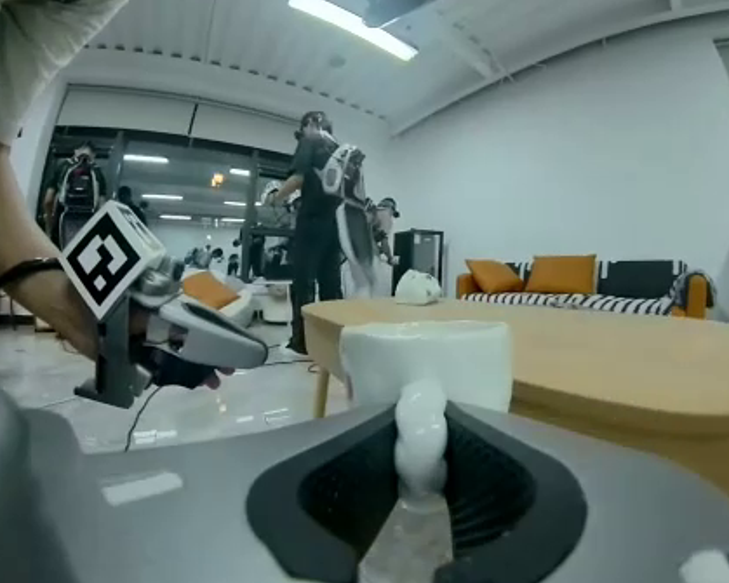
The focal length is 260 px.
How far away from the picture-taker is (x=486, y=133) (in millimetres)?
2351

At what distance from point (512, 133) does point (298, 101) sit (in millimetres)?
2688

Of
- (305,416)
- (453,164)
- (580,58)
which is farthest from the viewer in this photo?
(453,164)

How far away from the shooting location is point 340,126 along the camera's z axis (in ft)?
10.940

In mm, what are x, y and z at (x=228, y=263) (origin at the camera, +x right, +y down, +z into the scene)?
(-1698, -327, 3227)

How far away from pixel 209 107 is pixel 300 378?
11.299 ft

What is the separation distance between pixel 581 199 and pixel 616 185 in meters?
0.310

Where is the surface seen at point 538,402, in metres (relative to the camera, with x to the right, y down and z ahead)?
(0.145, 0.100, 0.186)

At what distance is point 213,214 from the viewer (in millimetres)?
3110

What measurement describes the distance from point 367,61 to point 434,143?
1.291 meters

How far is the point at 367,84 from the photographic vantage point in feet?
9.187

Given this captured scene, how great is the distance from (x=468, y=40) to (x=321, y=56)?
1604 mm

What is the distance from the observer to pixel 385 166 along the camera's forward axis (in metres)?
3.738

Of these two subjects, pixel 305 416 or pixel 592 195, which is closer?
pixel 305 416

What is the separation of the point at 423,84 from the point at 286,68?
1.680m

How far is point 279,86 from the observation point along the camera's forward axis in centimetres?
285.5

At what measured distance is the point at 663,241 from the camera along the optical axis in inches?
42.40

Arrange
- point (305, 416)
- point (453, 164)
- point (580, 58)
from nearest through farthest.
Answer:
point (305, 416)
point (580, 58)
point (453, 164)

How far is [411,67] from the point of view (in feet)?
7.809

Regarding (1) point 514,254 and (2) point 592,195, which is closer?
(2) point 592,195

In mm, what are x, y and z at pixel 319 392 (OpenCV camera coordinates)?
(-134, 285, 742)

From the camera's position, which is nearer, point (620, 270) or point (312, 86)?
point (620, 270)

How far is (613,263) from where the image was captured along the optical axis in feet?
4.576
